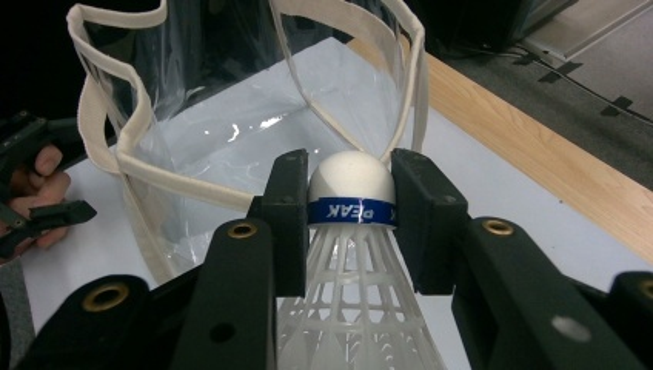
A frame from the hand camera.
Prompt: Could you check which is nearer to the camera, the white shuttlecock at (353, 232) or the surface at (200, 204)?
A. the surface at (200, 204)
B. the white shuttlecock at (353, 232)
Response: B

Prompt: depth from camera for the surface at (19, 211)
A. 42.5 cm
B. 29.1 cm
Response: B

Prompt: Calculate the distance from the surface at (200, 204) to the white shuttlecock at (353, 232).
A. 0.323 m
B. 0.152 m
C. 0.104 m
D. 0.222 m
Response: A

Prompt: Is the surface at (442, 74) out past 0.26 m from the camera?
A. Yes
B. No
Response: A

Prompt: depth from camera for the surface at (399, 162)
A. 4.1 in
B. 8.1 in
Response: A

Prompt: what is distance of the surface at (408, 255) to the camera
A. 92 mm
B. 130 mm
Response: A

